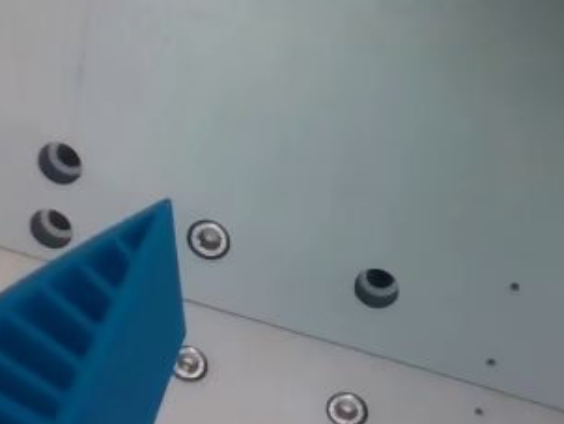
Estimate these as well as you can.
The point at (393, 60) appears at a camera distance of 49 cm.
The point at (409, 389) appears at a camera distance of 57 cm.
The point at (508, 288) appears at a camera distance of 53 cm.
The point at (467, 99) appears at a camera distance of 49 cm.
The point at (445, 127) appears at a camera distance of 49 cm.
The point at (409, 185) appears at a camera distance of 51 cm.
